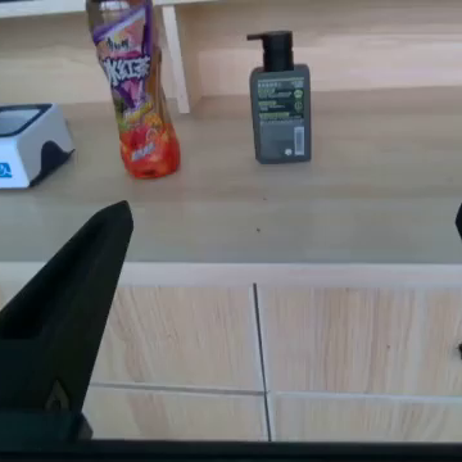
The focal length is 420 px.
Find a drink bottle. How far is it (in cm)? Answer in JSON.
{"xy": [136, 89], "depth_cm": 40.8}
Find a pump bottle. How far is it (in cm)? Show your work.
Position in the image: (279, 104)
Edges: (277, 31), (283, 163)
Apparent span = √((283 - 277)² + (163 - 31)²) = 132 px
Real span ≈ 13.5 cm
Depth = focal length × real span / apparent span = 420 × 13.5 / 132 = 43.0 cm
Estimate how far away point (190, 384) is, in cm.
40.8
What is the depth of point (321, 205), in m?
0.397
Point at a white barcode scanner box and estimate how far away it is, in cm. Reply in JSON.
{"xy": [0, 145], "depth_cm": 43.9}
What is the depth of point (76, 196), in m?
0.444
